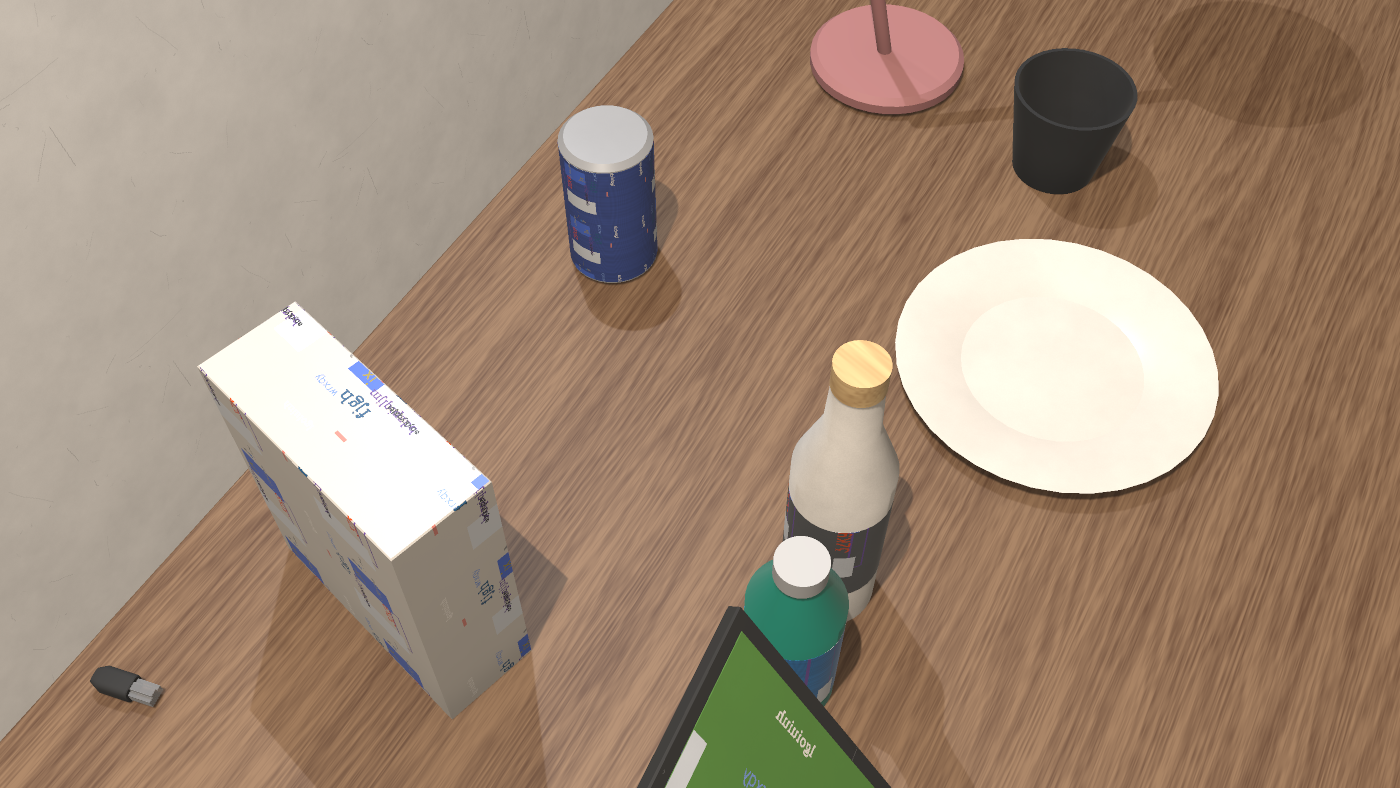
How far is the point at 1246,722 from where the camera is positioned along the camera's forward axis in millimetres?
795

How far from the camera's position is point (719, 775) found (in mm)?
640

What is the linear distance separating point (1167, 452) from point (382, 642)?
20.68 inches

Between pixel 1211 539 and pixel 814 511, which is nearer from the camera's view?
pixel 814 511

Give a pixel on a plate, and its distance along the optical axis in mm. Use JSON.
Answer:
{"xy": [1057, 366], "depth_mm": 945}

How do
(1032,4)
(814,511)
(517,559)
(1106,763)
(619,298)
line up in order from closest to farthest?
(814,511) → (1106,763) → (517,559) → (619,298) → (1032,4)

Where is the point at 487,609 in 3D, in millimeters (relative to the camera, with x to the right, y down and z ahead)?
(-118, 120, 742)

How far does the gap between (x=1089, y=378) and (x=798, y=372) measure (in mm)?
205

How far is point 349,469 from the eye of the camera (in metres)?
0.665

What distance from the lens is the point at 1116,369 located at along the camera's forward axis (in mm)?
944

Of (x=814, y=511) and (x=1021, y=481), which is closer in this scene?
(x=814, y=511)

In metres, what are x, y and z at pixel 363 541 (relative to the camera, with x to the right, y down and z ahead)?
(-0.166, 0.073, 0.656)

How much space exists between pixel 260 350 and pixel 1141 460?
1.847 ft

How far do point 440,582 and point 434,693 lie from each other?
12.9cm

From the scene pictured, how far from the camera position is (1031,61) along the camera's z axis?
1.022 meters

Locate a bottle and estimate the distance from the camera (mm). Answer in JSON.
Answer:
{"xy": [801, 610], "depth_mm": 699}

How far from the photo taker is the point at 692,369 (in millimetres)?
948

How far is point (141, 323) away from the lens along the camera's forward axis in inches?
49.68

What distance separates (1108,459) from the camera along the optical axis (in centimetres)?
89.1
